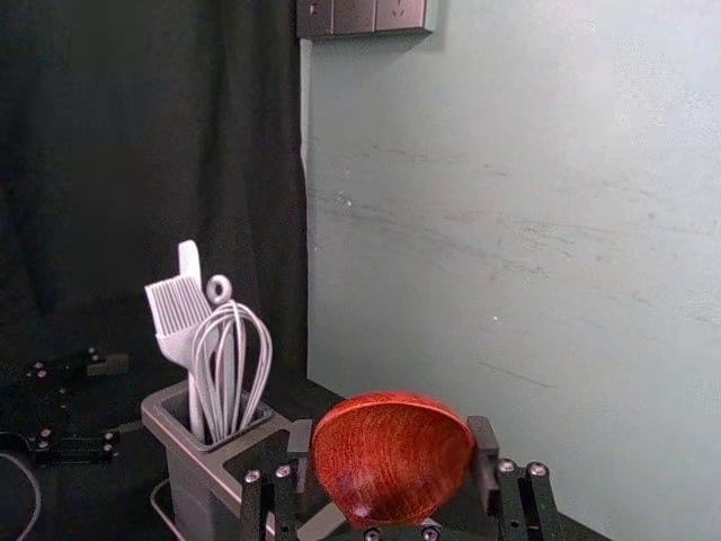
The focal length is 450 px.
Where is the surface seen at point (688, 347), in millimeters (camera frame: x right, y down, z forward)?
(437, 101, 584)

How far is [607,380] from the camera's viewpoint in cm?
65.7

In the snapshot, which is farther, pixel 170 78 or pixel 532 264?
pixel 170 78

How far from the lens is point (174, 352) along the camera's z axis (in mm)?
265

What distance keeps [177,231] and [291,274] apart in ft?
0.791

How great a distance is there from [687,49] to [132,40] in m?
0.765

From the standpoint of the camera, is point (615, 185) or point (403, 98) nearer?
point (615, 185)

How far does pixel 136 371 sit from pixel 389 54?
63.0 centimetres

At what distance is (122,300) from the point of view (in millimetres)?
803

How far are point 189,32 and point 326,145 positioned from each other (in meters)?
0.300

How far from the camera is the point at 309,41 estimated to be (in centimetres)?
82.9

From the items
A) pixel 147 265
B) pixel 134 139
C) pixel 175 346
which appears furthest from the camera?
pixel 147 265

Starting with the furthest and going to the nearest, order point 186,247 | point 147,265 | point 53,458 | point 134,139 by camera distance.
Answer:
point 147,265 > point 134,139 > point 53,458 > point 186,247

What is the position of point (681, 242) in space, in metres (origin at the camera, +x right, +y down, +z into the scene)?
(0.409, -0.037, 0.560)

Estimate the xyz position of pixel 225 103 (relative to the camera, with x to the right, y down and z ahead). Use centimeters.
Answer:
(-24.5, -30.9, 80.7)

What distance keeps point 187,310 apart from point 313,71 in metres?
0.706

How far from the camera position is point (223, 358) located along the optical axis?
286 mm

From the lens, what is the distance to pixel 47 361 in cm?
38.4

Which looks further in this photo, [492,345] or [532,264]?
[492,345]

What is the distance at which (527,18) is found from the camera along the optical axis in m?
0.602

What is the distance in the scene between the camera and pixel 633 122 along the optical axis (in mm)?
559

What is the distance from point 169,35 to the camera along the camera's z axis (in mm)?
717

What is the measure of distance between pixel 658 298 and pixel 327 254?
0.592 m
